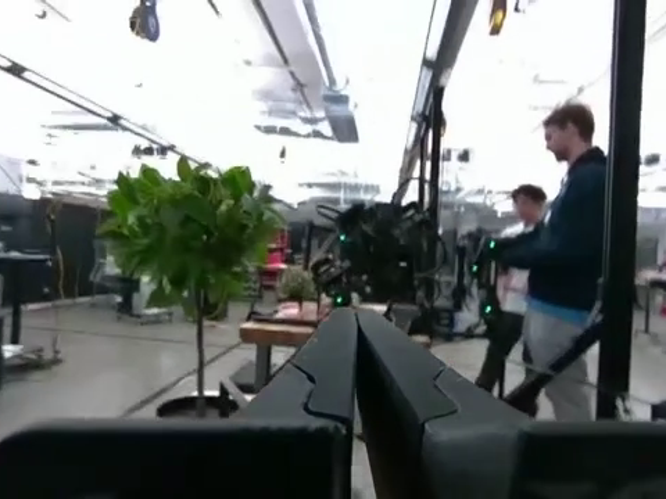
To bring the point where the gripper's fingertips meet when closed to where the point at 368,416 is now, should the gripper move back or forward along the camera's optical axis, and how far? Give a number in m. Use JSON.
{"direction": "back", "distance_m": 0.021}

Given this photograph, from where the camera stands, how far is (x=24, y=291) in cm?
413.8

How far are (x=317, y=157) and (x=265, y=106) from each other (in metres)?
0.869

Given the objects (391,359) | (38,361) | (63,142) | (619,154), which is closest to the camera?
(391,359)

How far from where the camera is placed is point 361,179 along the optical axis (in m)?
5.446

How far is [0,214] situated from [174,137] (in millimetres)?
2284

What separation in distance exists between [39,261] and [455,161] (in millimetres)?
4432

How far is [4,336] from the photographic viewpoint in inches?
158.47

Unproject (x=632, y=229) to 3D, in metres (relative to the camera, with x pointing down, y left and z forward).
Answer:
(-0.032, -0.471, 0.716)

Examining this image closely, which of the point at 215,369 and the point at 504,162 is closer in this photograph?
the point at 215,369

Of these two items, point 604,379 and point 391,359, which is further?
point 604,379

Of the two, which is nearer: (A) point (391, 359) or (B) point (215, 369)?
(A) point (391, 359)

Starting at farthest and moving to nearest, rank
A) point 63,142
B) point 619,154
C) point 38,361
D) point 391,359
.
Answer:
point 63,142 > point 38,361 > point 619,154 > point 391,359

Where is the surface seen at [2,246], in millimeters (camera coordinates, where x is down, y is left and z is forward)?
(-32, 2972, 3916)

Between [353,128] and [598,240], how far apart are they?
3.968 meters

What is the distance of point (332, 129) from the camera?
5.409m

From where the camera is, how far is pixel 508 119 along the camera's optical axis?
5007mm

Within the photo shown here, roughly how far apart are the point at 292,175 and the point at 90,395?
328.1 centimetres

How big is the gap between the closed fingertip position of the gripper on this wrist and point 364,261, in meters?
0.547

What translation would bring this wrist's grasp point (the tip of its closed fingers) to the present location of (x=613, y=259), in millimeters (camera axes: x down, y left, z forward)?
(-3, -440, 612)

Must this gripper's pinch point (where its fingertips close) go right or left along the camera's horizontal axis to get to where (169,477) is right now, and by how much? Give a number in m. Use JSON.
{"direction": "left", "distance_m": 0.020}

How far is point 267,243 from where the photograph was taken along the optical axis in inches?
23.34

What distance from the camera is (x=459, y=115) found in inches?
199.17

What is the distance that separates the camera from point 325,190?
5516 mm

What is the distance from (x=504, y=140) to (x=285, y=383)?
5499mm

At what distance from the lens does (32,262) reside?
4.032 m

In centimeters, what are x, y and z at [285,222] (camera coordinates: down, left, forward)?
(-3.6, 6.4, 59.7)
